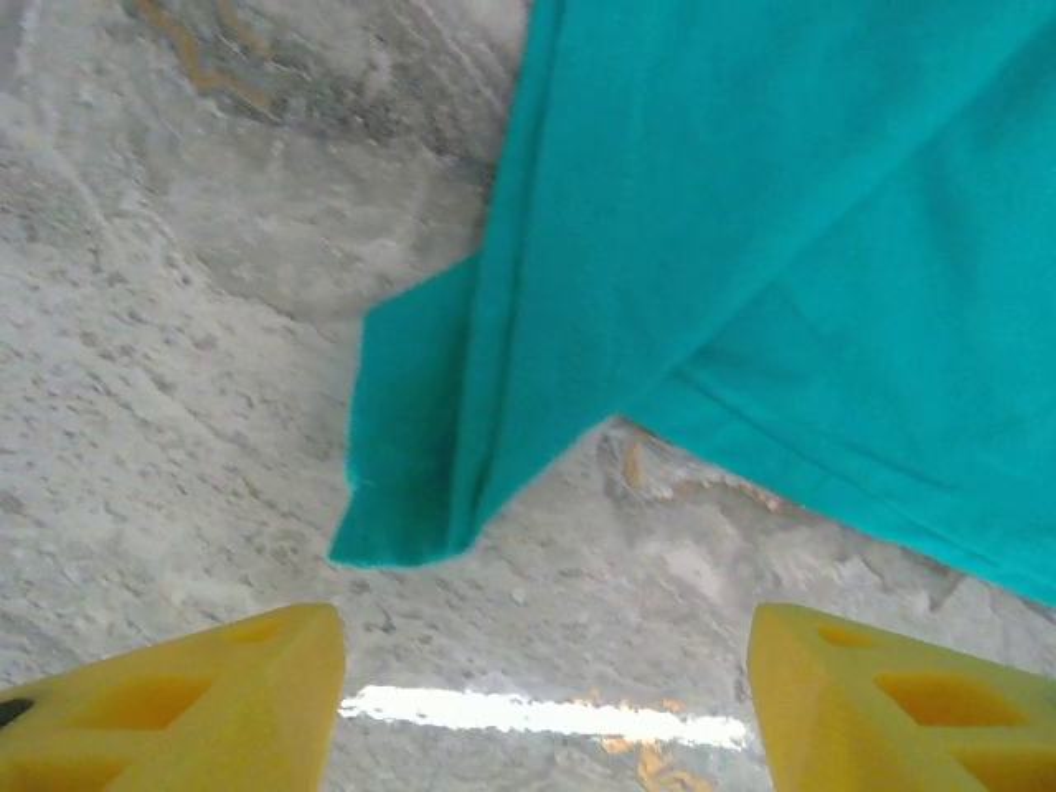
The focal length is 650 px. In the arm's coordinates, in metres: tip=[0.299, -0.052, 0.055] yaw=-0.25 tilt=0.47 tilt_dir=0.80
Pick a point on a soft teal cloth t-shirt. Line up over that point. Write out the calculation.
Soft teal cloth t-shirt: pixel (771, 235)
Where the gripper would land: (495, 558)
Offset right in the image ≈ 0.058 m
Offset up in the image ≈ 0.067 m
Image right, in the arm's axes = (cos(yaw), sin(yaw)) = (cos(-0.25), sin(-0.25)) = (0.969, -0.247)
Image up, in the arm's axes = (-sin(yaw), cos(yaw)) = (0.247, 0.969)
Move = offset right × image right + offset up × image up = 0.058 × (0.969, -0.247) + 0.067 × (0.247, 0.969) = (0.073, 0.051) m
Target = tip + move = (0.299, -0.052) + (0.073, 0.051) = (0.372, -0.001) m
Length of the move = √(0.073² + 0.051²) = 0.089 m
Lined up to begin with (within 0.02 m)? 0.089 ≥ 0.02, so no
